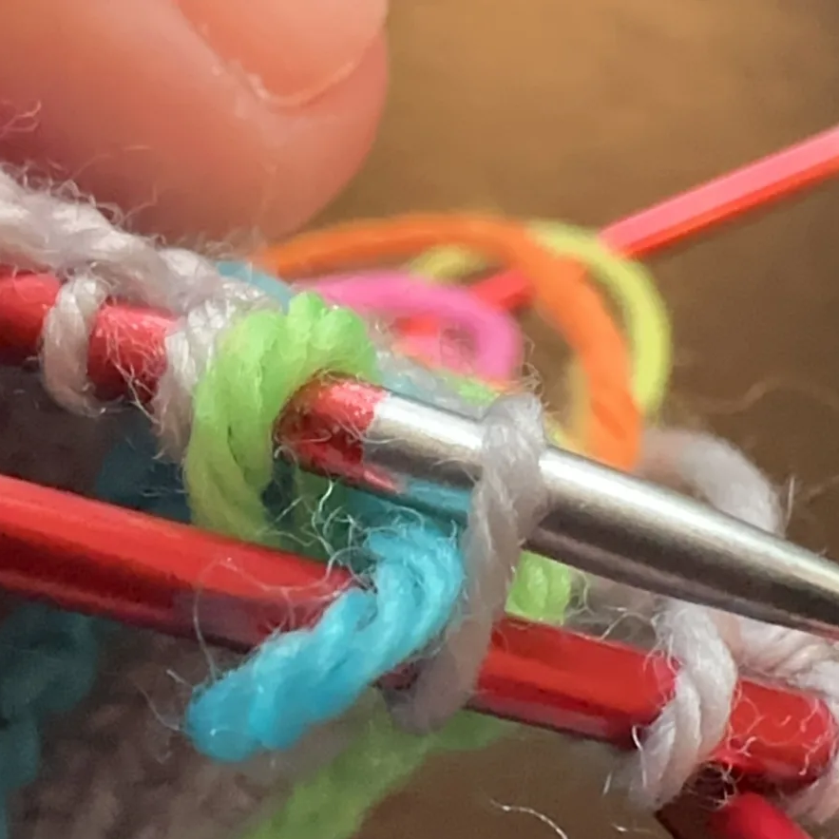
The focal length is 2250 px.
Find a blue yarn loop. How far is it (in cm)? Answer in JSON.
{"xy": [355, 619], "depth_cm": 5.9}
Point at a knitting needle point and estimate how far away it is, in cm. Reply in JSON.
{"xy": [586, 518], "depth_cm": 5.9}
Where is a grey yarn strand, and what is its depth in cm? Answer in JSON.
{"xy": [485, 560], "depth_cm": 5.9}
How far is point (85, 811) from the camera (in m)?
0.069
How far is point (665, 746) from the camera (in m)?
0.063
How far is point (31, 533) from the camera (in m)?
0.059
